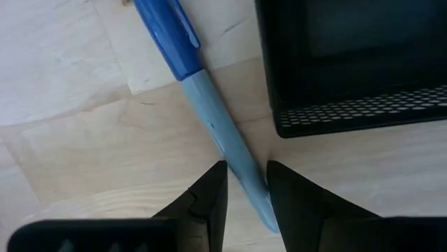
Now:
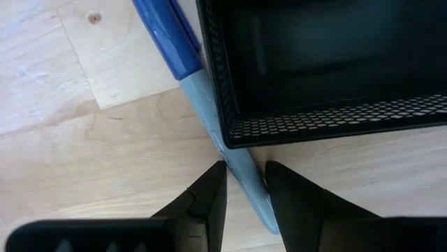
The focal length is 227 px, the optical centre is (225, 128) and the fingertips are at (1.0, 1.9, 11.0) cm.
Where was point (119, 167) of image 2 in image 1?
[151, 153]
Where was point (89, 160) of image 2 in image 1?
[121, 146]
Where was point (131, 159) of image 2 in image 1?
[163, 145]
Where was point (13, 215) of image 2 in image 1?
[51, 198]
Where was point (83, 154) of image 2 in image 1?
[116, 140]
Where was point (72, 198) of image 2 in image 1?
[105, 183]
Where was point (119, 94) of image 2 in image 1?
[151, 78]
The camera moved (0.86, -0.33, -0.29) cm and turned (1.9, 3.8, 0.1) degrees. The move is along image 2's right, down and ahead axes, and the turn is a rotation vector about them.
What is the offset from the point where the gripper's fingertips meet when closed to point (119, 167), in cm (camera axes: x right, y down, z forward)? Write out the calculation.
In image 1: (151, 153)
Lens distortion: small
With the camera's turn undone = (151, 153) rotated by (-1.9, -3.8, -0.1) degrees = (134, 162)
Disparity in x = 134 - 119 = 15 px
Pixels from centre = 134 - 225 = -91 px
Depth = (focal length * move right - pixels from centre * move ahead) / disparity = (227 * 0.86 - (-91) * (-0.29)) / 15 = (195.22 - 26.39) / 15 = 168.83 / 15 = 11.3 cm
Right of the camera = (x - centre x) * depth / focal length = (119 - 225) * 11.3 / 227 = -5.3 cm
Down from the camera = (y - centre y) * depth / focal length = (167 - 128) * 11.3 / 227 = 1.9 cm
Offset = (right, down, depth) - fingertips = (-5.3, 1.9, 11.3) - (1.0, 1.9, 11.0) = (-6.3, 0.0, 0.3) cm
Between the fingers? no
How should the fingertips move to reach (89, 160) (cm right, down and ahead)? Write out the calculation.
In image 1: (121, 146)
Lens distortion: small
With the camera's turn undone = (121, 146) rotated by (-1.9, -3.8, -0.1) degrees = (102, 155)
Disparity in x = 102 - 89 = 13 px
Pixels from centre = 102 - 225 = -123 px
Depth = (focal length * move right - pixels from centre * move ahead) / disparity = (227 * 0.86 - (-123) * (-0.29)) / 13 = (195.22 - 35.67) / 13 = 159.55 / 13 = 12.3 cm
Right of the camera = (x - centre x) * depth / focal length = (89 - 225) * 12.3 / 227 = -7.4 cm
Down from the camera = (y - centre y) * depth / focal length = (160 - 128) * 12.3 / 227 = 1.7 cm
Offset = (right, down, depth) - fingertips = (-7.4, 1.7, 12.3) - (1.0, 1.9, 11.0) = (-8.4, -0.2, 1.3) cm
Between the fingers? no
